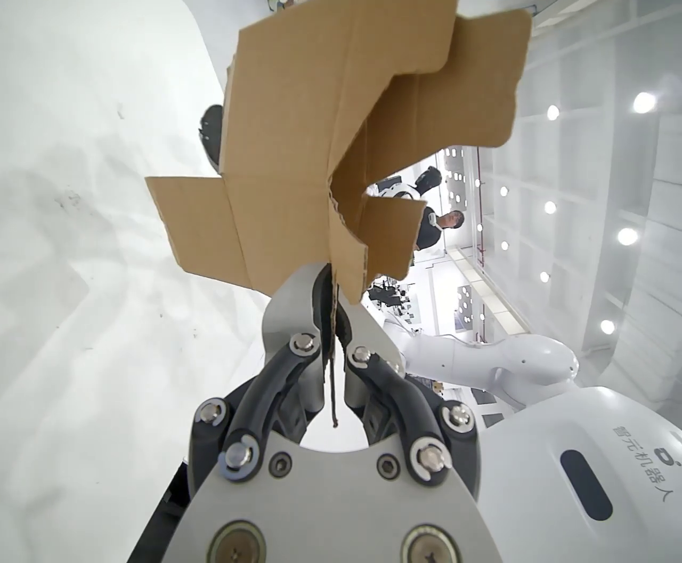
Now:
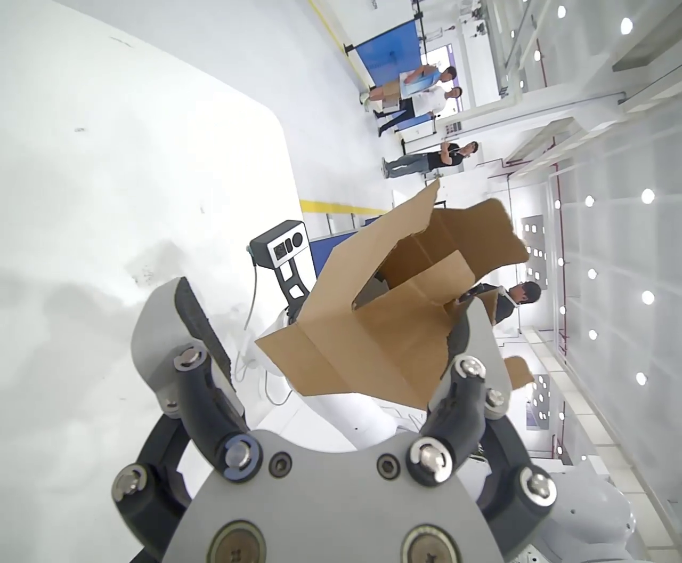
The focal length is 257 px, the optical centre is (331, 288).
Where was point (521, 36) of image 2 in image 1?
out of view
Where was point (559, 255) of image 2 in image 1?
[476, 177]
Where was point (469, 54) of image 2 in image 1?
out of view
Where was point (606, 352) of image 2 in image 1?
[516, 259]
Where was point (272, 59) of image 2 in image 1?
out of view
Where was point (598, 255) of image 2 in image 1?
[509, 173]
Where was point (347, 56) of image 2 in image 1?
out of view
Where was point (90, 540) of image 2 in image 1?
[100, 506]
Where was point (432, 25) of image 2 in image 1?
out of view
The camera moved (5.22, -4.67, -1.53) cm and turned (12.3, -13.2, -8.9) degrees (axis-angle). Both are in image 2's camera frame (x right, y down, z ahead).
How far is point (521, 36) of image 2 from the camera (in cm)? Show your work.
Match in image 1: out of view, so can't triangulate
Estimated depth ~ 417.9 cm
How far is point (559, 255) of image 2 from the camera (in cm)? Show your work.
Match in image 1: (476, 177)
Lens distortion: too large to triangulate
Estimated depth ~ 573.5 cm
